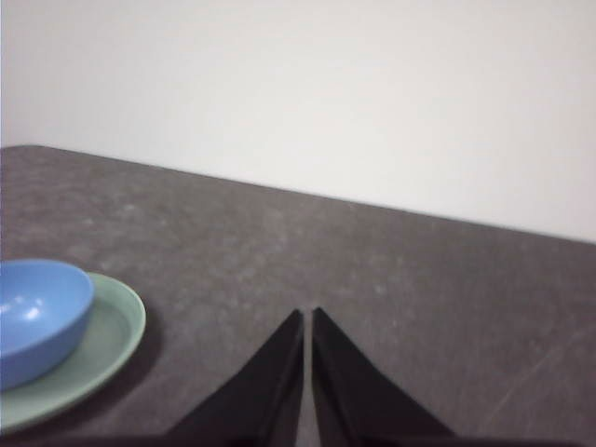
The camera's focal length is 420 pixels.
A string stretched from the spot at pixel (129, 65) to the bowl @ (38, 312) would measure 54.4cm.
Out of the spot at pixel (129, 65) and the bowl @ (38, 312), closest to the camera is the bowl @ (38, 312).
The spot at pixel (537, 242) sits 65.6cm from the camera.
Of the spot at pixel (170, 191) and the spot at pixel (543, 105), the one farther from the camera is the spot at pixel (170, 191).
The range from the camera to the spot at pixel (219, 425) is 6.9cm.
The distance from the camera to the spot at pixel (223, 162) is 80.0cm.
